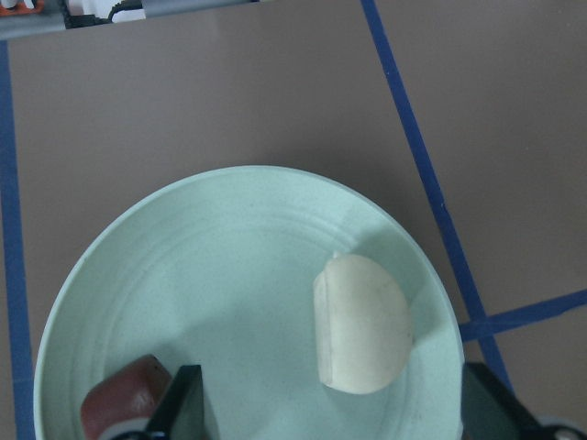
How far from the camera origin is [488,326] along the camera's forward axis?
0.779 feet

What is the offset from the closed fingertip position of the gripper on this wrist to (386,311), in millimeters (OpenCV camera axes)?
(28, -17, 30)

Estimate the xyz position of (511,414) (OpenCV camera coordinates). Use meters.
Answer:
(0.057, 0.052, 0.112)

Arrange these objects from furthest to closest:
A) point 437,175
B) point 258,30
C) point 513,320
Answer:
point 258,30, point 437,175, point 513,320

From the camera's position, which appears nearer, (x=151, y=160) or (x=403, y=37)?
(x=151, y=160)

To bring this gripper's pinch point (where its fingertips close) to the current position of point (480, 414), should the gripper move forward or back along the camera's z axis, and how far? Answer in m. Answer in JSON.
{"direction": "back", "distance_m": 0.030}

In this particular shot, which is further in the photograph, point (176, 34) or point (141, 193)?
point (176, 34)

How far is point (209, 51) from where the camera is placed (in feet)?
0.90

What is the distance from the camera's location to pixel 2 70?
0.26 meters

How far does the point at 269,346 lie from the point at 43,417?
0.10 metres

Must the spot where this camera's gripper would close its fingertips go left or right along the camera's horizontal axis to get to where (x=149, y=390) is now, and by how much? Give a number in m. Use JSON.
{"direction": "left", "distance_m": 0.075}

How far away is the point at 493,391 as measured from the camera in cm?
12.3

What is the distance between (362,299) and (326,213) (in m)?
0.06

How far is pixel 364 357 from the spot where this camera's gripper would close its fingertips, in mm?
30

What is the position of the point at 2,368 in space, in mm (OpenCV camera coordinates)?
(-148, 75, 211)

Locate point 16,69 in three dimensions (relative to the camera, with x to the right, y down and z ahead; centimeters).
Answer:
(-17.3, -9.2, 25.9)

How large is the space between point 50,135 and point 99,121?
28 millimetres

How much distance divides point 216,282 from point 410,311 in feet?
0.34

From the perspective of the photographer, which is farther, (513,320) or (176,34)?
(176,34)

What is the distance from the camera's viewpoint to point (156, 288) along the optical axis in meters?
0.22

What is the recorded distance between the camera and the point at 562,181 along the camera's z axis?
268 mm

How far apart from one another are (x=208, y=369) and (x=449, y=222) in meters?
0.16

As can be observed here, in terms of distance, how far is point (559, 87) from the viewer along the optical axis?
28.8 cm

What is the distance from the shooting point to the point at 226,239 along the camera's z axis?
23.4cm

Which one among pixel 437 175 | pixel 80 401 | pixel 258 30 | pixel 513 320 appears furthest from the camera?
pixel 258 30

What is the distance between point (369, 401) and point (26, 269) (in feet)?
0.64

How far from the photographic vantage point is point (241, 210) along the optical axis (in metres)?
0.23
